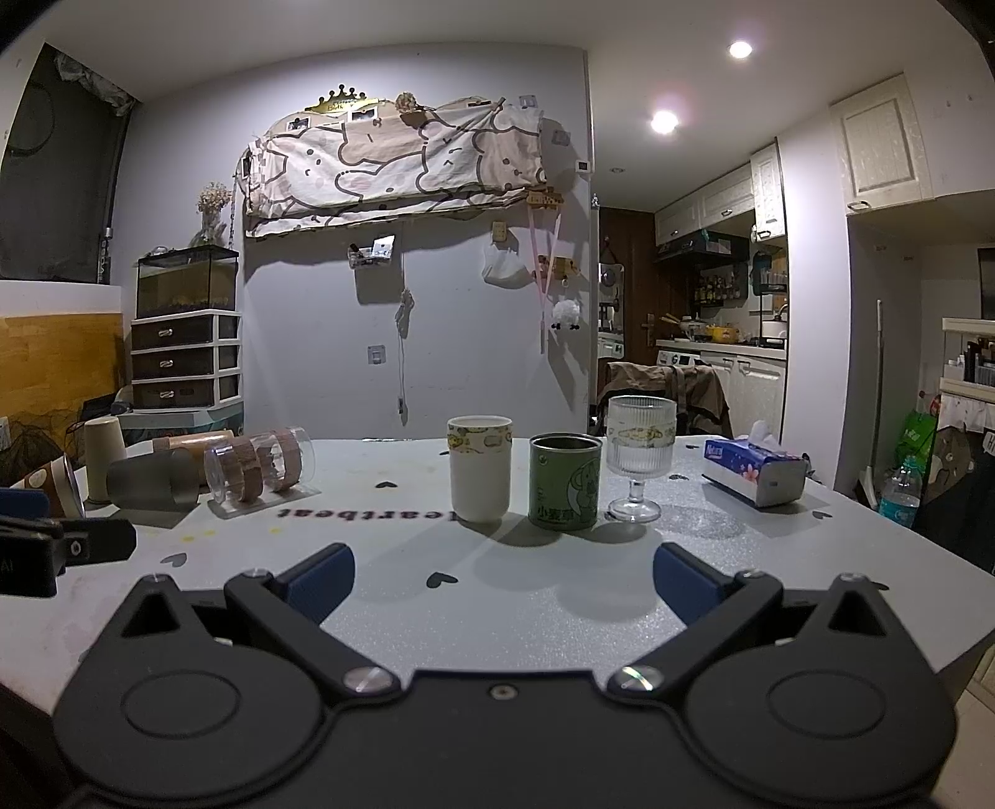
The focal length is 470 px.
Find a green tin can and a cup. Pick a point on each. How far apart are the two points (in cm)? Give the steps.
Green tin can: pixel (564, 462), depth ≈ 43.8 cm
Cup: pixel (478, 439), depth ≈ 43.5 cm
Gap across the image ≈ 8.4 cm
Depth gap = 43.8 − 43.5 = 0.3 cm
Distance = √(gap across the image² + depth gap²) = √(8.4² + 0.3²) = 8.4 cm
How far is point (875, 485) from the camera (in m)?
1.43
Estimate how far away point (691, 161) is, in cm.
214.6
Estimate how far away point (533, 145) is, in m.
1.21
